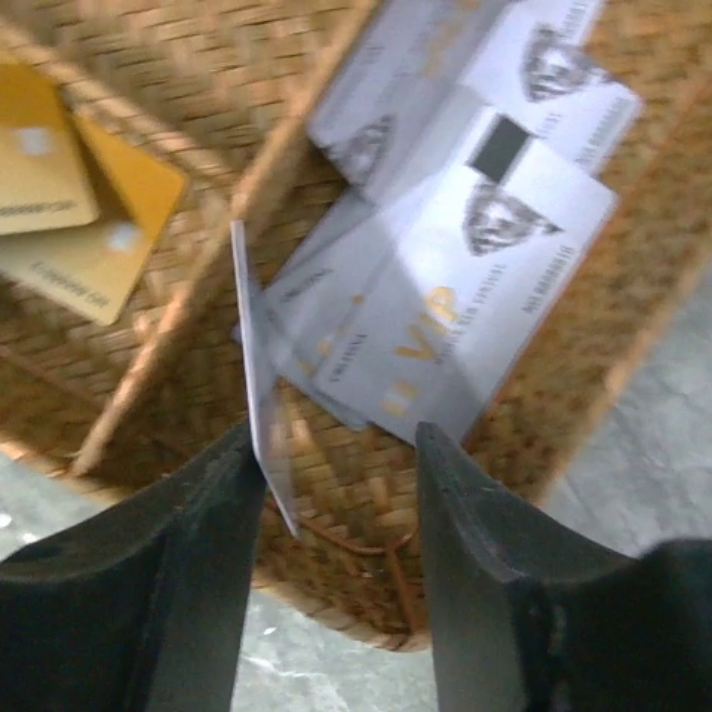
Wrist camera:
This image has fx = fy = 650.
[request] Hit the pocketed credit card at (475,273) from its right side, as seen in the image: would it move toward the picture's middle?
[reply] yes
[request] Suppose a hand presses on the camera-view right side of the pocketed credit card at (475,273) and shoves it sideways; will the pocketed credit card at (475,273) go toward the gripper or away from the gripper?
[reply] toward the gripper
